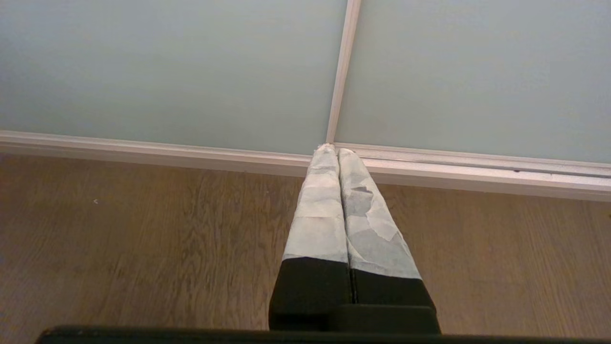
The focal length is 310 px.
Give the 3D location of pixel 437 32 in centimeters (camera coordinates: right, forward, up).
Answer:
(17.9, 42.4, 19.4)

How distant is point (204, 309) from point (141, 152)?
1.302ft

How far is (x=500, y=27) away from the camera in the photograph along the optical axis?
41.5 centimetres

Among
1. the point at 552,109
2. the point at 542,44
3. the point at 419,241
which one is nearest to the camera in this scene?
the point at 542,44

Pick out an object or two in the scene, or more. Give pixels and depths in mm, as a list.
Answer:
- wooden floor (119, 239): 672 mm

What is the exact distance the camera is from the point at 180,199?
0.71 meters

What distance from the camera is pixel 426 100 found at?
1.806 feet

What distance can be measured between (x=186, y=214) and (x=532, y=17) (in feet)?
2.33

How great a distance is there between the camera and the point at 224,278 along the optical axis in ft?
2.10

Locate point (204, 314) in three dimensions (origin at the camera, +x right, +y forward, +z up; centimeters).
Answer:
(-20.8, 61.3, -28.2)

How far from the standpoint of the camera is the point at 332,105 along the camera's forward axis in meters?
0.58

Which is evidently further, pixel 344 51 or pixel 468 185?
pixel 468 185

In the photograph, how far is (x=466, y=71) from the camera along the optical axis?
0.49 m

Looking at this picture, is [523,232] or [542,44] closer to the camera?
[542,44]

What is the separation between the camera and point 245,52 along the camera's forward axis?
471 mm

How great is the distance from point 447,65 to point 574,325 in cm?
59.2

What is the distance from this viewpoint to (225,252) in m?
0.67

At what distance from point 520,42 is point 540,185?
0.47 meters
